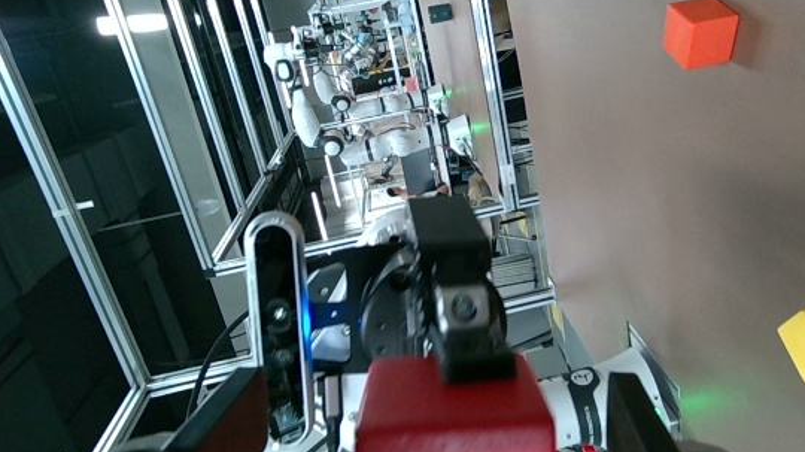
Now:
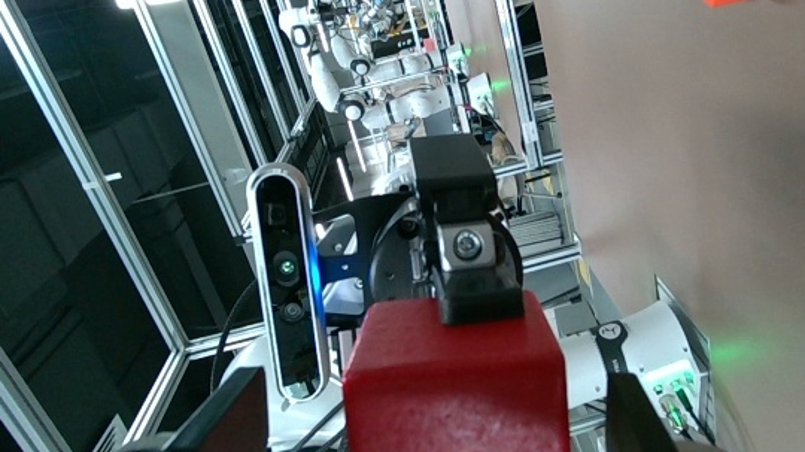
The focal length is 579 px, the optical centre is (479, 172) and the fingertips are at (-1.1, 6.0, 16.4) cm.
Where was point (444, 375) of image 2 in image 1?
[444, 432]
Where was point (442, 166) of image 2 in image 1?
[441, 230]
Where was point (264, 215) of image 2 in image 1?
[261, 264]
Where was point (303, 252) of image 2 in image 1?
[296, 300]
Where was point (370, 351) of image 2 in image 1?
[375, 408]
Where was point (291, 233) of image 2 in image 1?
[286, 282]
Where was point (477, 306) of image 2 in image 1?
[473, 367]
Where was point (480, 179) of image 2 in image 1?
[476, 244]
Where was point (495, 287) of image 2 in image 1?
[488, 348]
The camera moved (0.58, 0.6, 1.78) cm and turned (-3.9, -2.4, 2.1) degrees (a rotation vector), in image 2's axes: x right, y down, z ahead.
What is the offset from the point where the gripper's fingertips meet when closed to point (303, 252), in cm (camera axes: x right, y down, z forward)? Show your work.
Same point in image 1: (296, 300)
Lens distortion: small
Corrected for the turn = (296, 300) rotated by (3.9, 2.4, -2.1) degrees = (328, 264)
Parallax in x = 328 − 303 = 25 px
Pixels from centre = 328 − 479 = -151 px
Depth = (focal length × move right − pixels from centre × move ahead) ÷ parallax = (579 × 0.58 − (-151) × 1.78) ÷ 25 = (335.82 − (-268.78)) ÷ 25 = 604.6 ÷ 25 = 24.2 cm
Right of the camera = (x − centre x) × depth ÷ focal length = (303 − 479) × 24.2 ÷ 579 = -7.4 cm
Down from the camera = (y − centre y) × depth ÷ focal length = (252 − 172) × 24.2 ÷ 579 = 3.3 cm
From the fingertips = (right, down, depth) − fingertips = (-7.4, 3.3, 24.2) − (-1.1, 6.0, 16.4) = (-6.3, -2.7, 7.8) cm
Is that point where the fingertips would close? no
